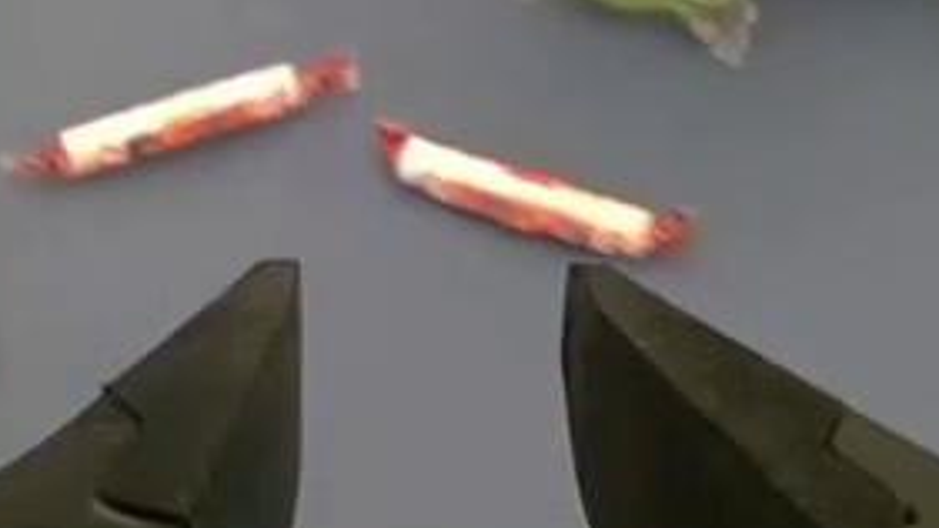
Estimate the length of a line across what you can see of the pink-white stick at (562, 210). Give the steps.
True size ~ 7.5 cm
Edge pixels: (383, 154), (676, 247)
Apparent size = sqrt((676 - 383)**2 + (247 - 154)**2) = 307 px
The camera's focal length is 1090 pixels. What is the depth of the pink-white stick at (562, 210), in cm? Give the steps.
Distance = focal length * true size / apparent size = 1090 * 7.5 / 307 = 26.6 cm
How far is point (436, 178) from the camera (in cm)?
27.0
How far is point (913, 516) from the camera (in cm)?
6.0
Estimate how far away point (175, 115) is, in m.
0.277
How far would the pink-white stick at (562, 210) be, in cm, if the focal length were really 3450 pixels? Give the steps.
Distance = focal length * true size / apparent size = 3450 * 7.5 / 307 = 84.3 cm
